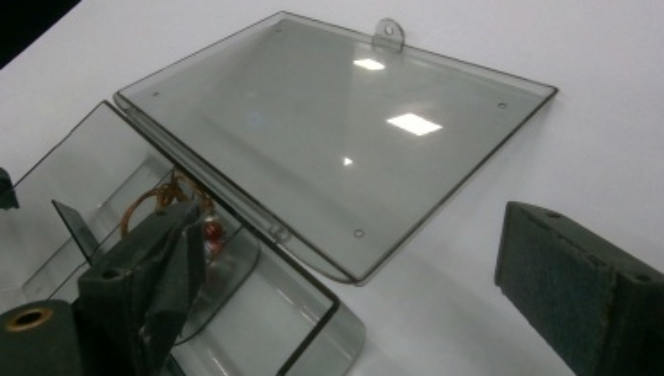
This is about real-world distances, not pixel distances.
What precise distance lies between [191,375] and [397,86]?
0.164 meters

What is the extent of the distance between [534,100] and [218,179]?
13.6 cm

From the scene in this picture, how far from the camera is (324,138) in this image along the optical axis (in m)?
0.198

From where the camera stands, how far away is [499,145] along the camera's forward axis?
6.39 inches

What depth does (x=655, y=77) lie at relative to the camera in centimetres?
15.6

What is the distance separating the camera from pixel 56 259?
0.717ft

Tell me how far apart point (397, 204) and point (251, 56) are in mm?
154

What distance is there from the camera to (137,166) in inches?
9.20

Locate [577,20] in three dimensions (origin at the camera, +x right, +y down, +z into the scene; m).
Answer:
(0.112, -0.076, 0.181)

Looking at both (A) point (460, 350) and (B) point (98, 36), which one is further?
(B) point (98, 36)

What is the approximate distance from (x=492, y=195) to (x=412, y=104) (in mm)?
61

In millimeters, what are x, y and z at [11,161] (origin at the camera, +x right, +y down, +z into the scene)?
(-259, -22, 299)

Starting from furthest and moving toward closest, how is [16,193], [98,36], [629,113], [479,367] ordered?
[98,36] > [16,193] > [629,113] > [479,367]

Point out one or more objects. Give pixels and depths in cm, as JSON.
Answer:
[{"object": "lid", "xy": [339, 130], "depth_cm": 19.7}]

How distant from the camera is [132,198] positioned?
0.223 metres

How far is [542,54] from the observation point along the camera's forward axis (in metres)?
0.179

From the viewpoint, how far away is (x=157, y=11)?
33.8 centimetres

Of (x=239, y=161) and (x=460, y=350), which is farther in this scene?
(x=239, y=161)
